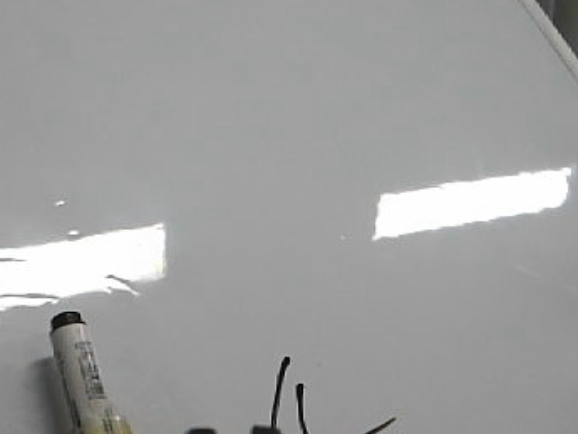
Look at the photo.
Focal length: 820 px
depth to pixel (156, 349): 37cm
pixel (71, 337) / pixel (572, 178) distance: 43cm
nearest pick (pixel (392, 403), pixel (547, 62)): pixel (392, 403)
pixel (131, 7) z distance from camera: 49cm
depth reading for pixel (572, 178): 63cm
